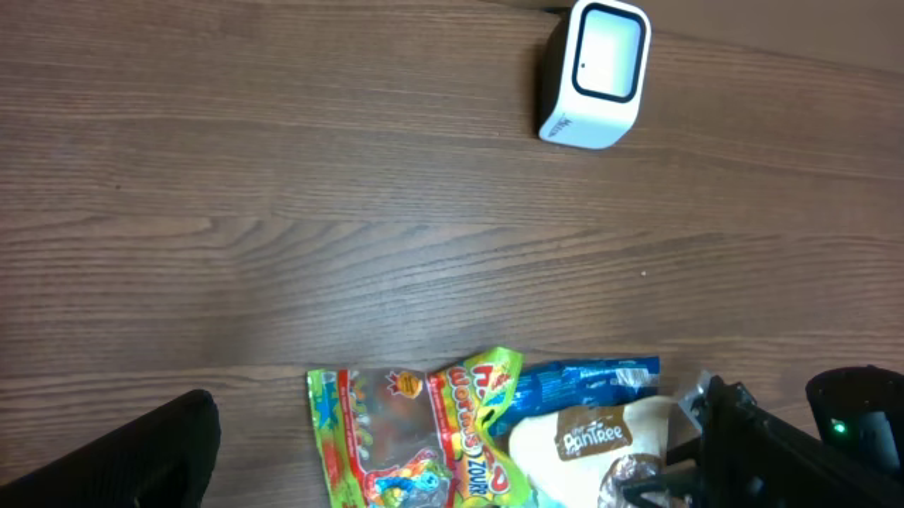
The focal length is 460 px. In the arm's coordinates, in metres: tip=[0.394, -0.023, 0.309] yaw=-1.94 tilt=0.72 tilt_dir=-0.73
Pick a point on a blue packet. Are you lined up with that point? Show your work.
Blue packet: at (567, 383)
Where the gripper would land if lowered straight down: (341, 366)
Error right in the picture ~ 0.200 m
Error up in the picture ~ -0.015 m
Picture right, in the arm's axes = (cos(yaw), sin(yaw)) = (cos(-1.94), sin(-1.94)) = (-0.361, -0.933)
Picture up, in the arm's axes = (-sin(yaw), cos(yaw)) = (0.933, -0.361)
Move = error right * picture right + error up * picture up = 0.200 * (-0.361, -0.933) + (-0.015) * (0.933, -0.361) = (-0.086, -0.181) m
Goal = tip + move = (0.394, -0.023) + (-0.086, -0.181) = (0.308, -0.204) m
Distance to move = sqrt((-0.086)**2 + (-0.181)**2) = 0.200 m
Lined up (within 0.02 m)? 0.200 >= 0.02, so no
